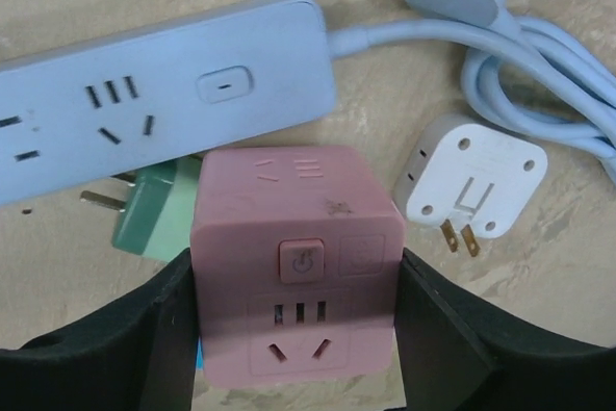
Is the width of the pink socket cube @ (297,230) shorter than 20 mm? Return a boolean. false
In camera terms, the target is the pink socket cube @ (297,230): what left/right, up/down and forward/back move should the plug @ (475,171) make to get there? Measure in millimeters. 81 to the left, then 18 down, then 94 back
